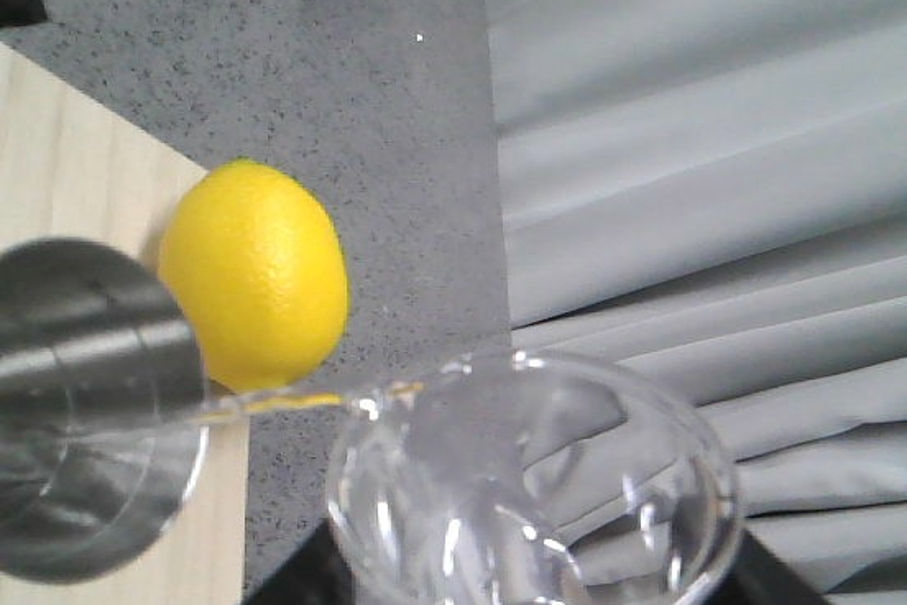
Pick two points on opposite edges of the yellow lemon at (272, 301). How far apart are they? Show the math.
Real size ≈ 7.9 cm
Edges: (209, 175), (308, 373)
Size in pixels = √((308 − 209)² + (373 − 175)²) = 221 px
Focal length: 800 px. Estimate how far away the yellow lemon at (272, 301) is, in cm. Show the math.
Distance = focal length × real size ÷ size in pixels = 800 × 7.9 ÷ 221 = 28.6 cm
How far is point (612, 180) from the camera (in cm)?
70.2
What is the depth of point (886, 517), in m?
0.515
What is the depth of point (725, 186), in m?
0.636
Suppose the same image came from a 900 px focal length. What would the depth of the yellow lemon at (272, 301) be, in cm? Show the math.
Distance = focal length × real size ÷ size in pixels = 900 × 7.9 ÷ 221 = 32.2 cm
